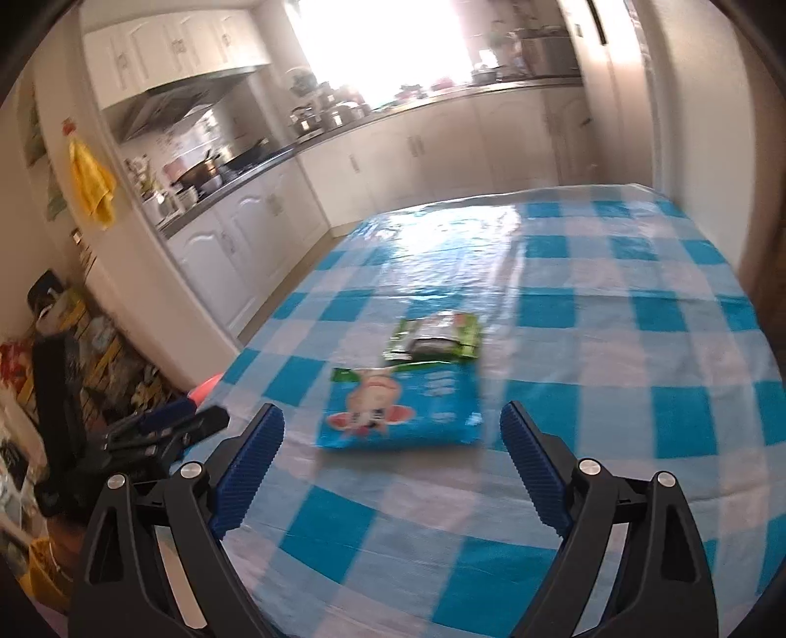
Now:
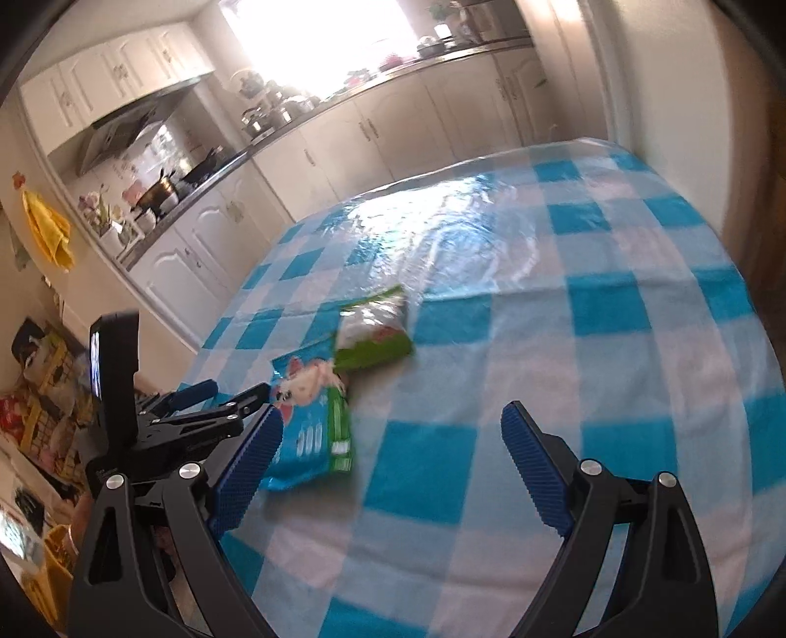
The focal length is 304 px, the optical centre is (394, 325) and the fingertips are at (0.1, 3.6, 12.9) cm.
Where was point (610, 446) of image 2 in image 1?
[669, 400]
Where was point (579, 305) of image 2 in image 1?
[638, 310]
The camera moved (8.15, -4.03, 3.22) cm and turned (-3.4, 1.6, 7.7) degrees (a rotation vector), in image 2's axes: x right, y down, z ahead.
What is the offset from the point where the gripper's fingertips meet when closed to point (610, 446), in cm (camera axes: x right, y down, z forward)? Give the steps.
Match in image 1: (669, 400)
Lens distortion: too large to triangulate
Estimated depth ≈ 11.3 cm
Right of the camera ≈ 10.7 cm
Down from the camera ≈ 6.0 cm
From the fingertips = (right, down, depth) - fingertips = (10.7, 6.0, 11.3) - (0.1, 3.6, 12.9) = (10.6, 2.4, -1.6) cm
Between the fingers? no
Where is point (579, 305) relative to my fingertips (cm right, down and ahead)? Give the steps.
Match in image 1: (638, 310)
Lens distortion: too large to triangulate
Estimated depth ≈ 17.4 cm
Right of the camera ≈ 12.2 cm
Down from the camera ≈ -1.3 cm
From the fingertips = (right, down, depth) - fingertips = (12.2, -1.3, 17.4) - (0.1, 3.6, 12.9) = (12.1, -4.9, 4.5) cm
Between the fingers? no
